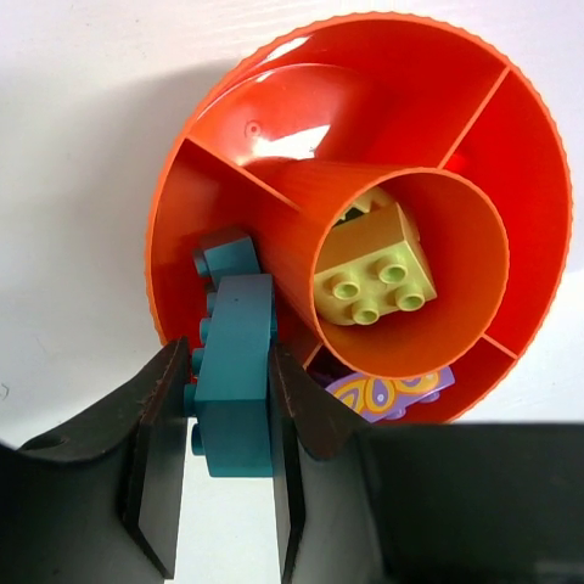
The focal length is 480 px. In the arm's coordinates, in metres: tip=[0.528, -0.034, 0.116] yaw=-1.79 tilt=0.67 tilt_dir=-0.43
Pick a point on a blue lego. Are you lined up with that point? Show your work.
Blue lego: at (230, 394)
Going straight down, the gripper lands at: (228, 351)
Offset right in the picture: about -0.004 m
Offset up in the picture: about -0.001 m
Picture right, in the arm's axes = (cos(yaw), sin(yaw)) = (cos(-1.79), sin(-1.79)) = (-0.217, -0.976)
Picture up, in the arm's axes = (-sin(yaw), cos(yaw)) = (0.976, -0.217)
Move = offset right * picture right + offset up * picture up = -0.004 * (-0.217, -0.976) + (-0.001) * (0.976, -0.217) = (0.000, 0.004) m
Goal = tip + move = (0.528, -0.034) + (0.000, 0.004) = (0.528, -0.030) m
Length of the move = sqrt(0.000^2 + 0.004^2) = 0.004 m
Lined up (within 0.02 m)? 0.004 < 0.02, so yes
